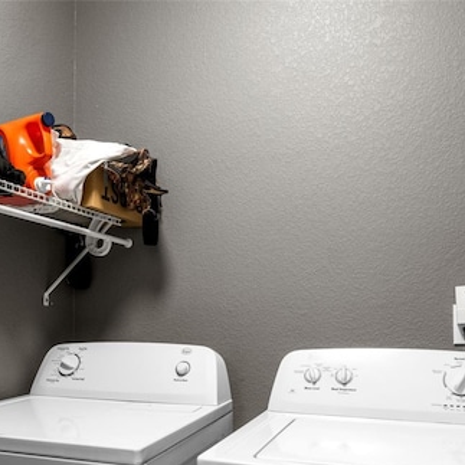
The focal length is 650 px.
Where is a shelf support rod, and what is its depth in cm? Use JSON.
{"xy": [89, 248], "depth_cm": 168.9}
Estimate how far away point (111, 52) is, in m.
1.786
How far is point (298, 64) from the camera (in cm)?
160.2
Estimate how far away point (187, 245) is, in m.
1.692
